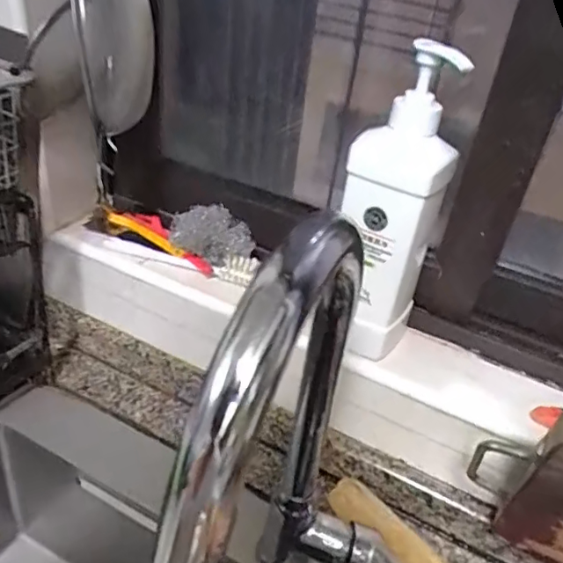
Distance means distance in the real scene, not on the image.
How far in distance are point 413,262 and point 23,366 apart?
459 millimetres

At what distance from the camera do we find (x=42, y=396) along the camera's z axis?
27.05 inches

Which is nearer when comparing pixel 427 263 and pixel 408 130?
pixel 408 130

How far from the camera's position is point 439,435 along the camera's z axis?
0.549m

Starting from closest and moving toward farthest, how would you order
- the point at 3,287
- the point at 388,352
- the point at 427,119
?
the point at 427,119
the point at 388,352
the point at 3,287

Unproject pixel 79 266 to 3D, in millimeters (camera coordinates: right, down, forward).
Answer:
(-250, -18, 686)

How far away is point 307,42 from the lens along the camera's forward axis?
6.275ft

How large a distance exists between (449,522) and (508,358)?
0.585 feet

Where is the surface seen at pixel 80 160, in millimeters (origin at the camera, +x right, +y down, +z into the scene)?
(-246, -148, 679)

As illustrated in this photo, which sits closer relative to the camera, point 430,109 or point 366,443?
point 430,109

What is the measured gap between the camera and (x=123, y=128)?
579mm

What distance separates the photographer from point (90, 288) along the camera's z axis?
69.1cm

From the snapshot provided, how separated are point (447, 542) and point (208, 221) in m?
0.423

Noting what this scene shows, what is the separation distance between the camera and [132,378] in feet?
2.315

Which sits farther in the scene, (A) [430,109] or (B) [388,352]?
(B) [388,352]

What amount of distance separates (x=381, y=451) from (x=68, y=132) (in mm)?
489

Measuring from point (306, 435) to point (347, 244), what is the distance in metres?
0.216

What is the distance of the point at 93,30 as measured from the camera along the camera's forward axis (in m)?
0.504

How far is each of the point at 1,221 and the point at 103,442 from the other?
27.3cm

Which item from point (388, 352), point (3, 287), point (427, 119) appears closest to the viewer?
point (427, 119)

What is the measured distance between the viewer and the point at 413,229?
474 millimetres

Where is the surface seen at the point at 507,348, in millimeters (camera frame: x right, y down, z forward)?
(236, 70, 580)

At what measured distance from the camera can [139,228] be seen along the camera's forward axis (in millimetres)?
685
